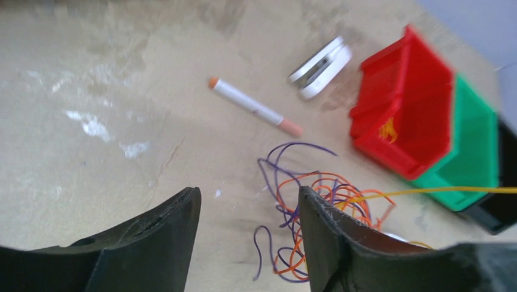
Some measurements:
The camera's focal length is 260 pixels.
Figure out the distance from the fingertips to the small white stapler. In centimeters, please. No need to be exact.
22 cm
